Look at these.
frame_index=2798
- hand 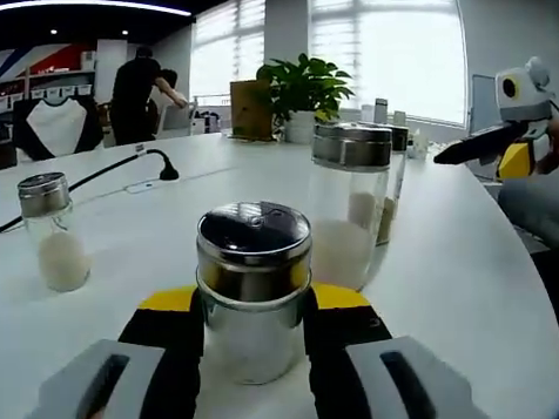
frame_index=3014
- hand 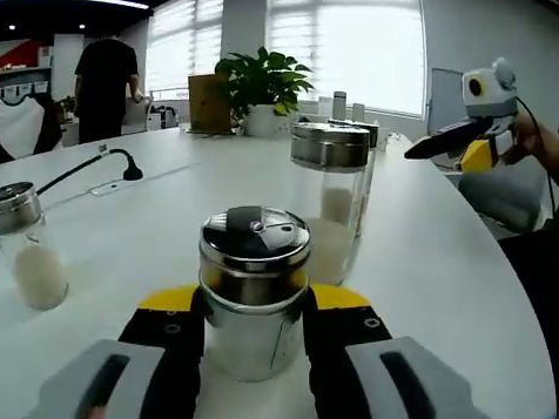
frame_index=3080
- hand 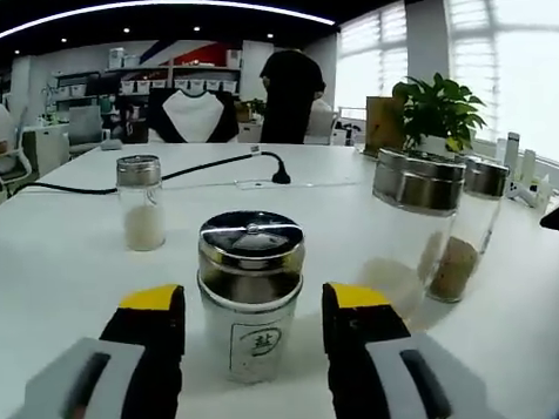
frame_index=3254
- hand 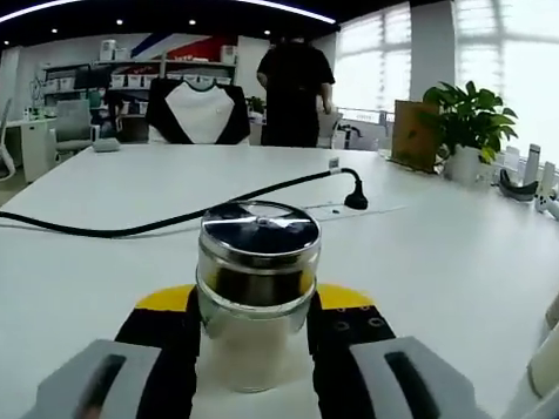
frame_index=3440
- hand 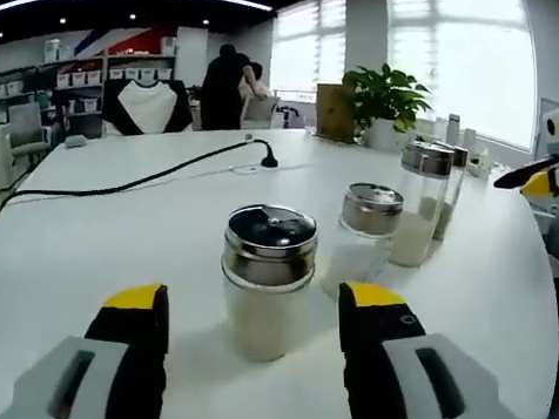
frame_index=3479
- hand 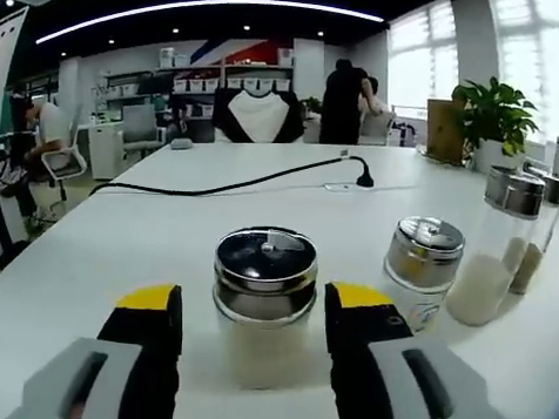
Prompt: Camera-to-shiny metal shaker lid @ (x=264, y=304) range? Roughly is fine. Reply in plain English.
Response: About 8 centimetres from the camera.

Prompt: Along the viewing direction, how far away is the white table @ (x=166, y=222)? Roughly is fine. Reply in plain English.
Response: Maybe 30 centimetres.

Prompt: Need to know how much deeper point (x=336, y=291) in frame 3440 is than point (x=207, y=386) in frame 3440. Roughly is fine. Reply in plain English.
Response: I'd say 8 centimetres.

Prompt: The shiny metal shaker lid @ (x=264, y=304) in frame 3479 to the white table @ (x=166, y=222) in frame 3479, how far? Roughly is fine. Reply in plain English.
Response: Just about 26 centimetres.

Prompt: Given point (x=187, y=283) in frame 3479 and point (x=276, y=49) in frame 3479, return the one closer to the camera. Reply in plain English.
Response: Point (x=187, y=283) in frame 3479.

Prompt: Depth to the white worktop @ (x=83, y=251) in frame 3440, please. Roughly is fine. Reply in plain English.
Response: Around 18 centimetres.

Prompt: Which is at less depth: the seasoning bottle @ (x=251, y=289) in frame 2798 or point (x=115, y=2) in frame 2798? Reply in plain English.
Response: Going with the seasoning bottle @ (x=251, y=289) in frame 2798.

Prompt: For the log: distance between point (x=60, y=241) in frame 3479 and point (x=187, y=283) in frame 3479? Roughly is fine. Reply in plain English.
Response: Approximately 18 centimetres.

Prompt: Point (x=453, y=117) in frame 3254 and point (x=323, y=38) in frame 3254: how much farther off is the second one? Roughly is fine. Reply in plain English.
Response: by 320 centimetres

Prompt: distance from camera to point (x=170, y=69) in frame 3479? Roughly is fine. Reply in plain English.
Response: Depth: 408 centimetres.

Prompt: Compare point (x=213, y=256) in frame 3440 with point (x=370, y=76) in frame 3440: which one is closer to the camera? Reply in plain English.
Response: Point (x=213, y=256) in frame 3440, I think.

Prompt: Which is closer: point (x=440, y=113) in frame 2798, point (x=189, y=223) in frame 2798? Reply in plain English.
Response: Point (x=189, y=223) in frame 2798 is nearer.

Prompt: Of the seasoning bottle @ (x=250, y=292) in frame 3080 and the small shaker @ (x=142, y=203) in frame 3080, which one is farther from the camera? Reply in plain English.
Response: Farther: the small shaker

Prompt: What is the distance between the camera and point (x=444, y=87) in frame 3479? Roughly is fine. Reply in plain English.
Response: It's roughly 236 centimetres from the lens.

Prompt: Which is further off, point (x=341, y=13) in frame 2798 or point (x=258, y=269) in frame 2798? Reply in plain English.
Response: Point (x=341, y=13) in frame 2798 is the farther one.

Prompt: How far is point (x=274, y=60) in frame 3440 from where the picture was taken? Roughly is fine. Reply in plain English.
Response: 379 centimetres or so.

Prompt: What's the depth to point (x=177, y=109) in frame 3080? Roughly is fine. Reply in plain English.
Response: Roughly 102 centimetres.

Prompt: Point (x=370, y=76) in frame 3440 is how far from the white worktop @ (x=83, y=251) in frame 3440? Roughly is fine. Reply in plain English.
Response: The distance is about 108 centimetres.

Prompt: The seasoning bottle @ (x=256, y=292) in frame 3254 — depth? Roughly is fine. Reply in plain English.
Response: The seasoning bottle @ (x=256, y=292) in frame 3254 sits about 8 centimetres away.

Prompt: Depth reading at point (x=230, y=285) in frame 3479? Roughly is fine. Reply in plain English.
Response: Its depth is about 8 centimetres.

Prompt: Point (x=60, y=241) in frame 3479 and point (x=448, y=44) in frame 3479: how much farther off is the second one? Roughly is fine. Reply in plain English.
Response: By about 182 centimetres.

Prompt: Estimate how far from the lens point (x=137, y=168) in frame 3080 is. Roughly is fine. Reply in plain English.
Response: It's roughly 19 centimetres from the lens.

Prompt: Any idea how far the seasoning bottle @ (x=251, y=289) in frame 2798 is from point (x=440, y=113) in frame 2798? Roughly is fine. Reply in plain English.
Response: Close to 243 centimetres.

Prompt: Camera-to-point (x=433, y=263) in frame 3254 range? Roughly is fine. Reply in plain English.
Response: It's about 23 centimetres away.

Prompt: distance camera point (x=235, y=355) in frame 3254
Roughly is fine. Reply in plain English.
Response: The camera is 9 centimetres from point (x=235, y=355) in frame 3254.

